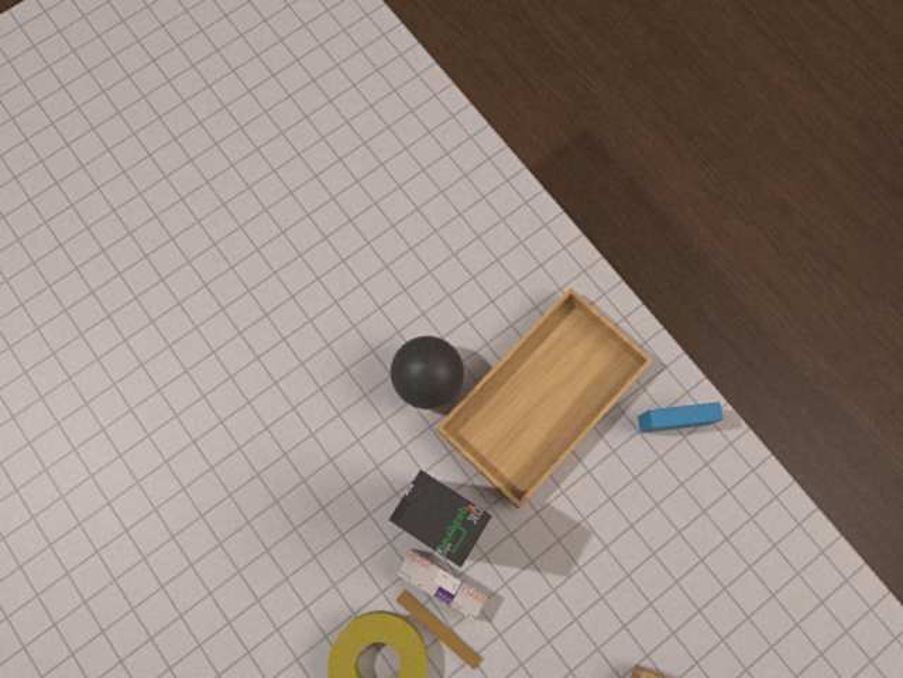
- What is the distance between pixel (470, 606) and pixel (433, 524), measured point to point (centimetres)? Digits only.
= 11.4
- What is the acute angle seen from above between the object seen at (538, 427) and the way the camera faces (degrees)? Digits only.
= 42
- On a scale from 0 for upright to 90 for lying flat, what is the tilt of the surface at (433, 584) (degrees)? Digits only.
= 90
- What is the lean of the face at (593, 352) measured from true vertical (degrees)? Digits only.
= 90
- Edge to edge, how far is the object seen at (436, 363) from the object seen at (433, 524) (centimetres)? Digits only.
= 5.1
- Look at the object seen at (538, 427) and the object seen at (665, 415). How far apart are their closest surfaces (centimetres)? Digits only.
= 2.1
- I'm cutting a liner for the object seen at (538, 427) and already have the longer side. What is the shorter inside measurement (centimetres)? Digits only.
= 8.0
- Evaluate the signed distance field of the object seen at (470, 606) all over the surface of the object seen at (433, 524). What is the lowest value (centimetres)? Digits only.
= 1.2
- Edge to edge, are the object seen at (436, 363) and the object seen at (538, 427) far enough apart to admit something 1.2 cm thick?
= No
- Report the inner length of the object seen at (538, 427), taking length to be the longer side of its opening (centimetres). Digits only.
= 14.9
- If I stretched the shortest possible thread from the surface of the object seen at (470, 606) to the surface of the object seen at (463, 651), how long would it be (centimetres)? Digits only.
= 0.8
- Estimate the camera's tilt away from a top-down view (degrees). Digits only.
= 14
